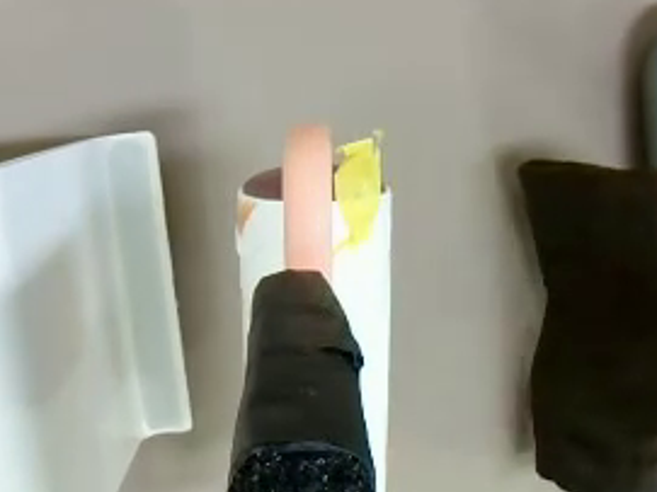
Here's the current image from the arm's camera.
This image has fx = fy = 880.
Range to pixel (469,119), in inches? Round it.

About 16 in.

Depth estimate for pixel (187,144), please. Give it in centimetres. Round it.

About 31 cm.

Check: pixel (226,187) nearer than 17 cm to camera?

No.

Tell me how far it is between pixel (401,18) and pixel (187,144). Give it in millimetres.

About 115 mm.

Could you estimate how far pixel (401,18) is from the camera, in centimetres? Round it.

About 37 cm.

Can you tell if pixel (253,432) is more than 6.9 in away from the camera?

No.

